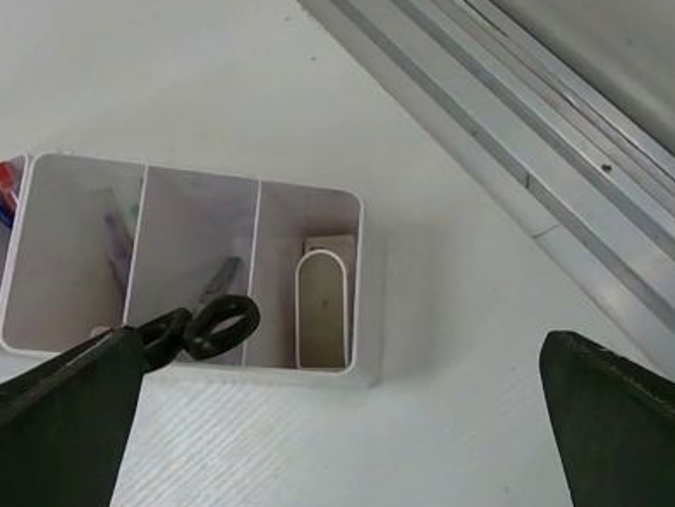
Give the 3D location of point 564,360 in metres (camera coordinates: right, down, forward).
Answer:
(0.045, 0.021, 0.133)

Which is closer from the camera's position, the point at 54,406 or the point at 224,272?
the point at 54,406

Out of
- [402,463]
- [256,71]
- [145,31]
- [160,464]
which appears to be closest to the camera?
[402,463]

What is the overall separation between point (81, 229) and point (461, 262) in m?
0.21

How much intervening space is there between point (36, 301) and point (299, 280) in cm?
12.6

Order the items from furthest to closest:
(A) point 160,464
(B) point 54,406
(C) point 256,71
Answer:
(C) point 256,71
(A) point 160,464
(B) point 54,406

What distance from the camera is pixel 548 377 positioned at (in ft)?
0.47

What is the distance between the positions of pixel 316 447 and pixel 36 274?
0.17 metres

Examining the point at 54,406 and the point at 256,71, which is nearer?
the point at 54,406

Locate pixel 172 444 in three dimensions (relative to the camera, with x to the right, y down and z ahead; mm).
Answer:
(-97, 113, 400)

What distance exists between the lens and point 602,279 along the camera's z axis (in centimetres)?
38.1

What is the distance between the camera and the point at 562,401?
0.440ft

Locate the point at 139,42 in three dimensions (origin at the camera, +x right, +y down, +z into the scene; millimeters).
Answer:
(-144, -154, 491)

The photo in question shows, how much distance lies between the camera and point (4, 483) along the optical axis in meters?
0.09

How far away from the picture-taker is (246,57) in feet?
1.53

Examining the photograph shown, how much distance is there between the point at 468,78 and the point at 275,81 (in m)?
0.13

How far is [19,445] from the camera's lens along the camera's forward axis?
0.10 meters

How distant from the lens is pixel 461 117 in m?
0.43

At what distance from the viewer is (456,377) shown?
1.223 ft

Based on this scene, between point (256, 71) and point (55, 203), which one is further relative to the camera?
point (256, 71)

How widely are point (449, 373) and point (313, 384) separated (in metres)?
0.07

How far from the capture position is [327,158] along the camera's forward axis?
42.9 centimetres

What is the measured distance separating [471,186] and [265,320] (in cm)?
15.4
